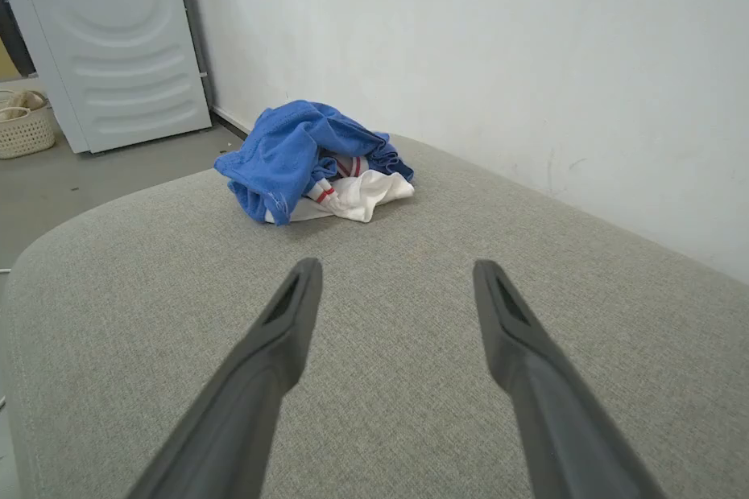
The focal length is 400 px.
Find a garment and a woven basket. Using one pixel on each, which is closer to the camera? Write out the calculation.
Garment: pixel (281, 162), depth ~ 34.4 cm
Woven basket: pixel (12, 127), depth ~ 134.1 cm
Comparison: 34.4 < 134.1
Closer to the camera: garment
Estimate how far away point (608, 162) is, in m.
0.521
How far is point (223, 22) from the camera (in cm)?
132.8
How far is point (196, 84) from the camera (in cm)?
151.2
